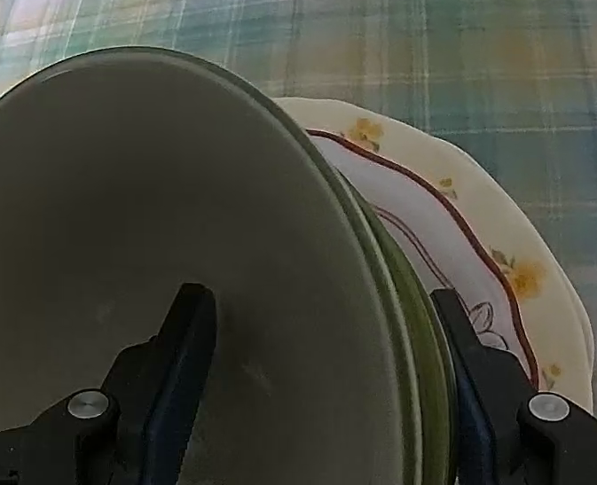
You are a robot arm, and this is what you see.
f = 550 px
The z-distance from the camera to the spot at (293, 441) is 10.8 cm.
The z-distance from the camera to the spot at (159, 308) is 12.4 cm.
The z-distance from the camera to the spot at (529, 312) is 13.6 cm.
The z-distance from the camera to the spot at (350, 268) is 7.5 cm.
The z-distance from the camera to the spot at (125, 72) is 9.3 cm.
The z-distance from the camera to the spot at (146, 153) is 10.5 cm.
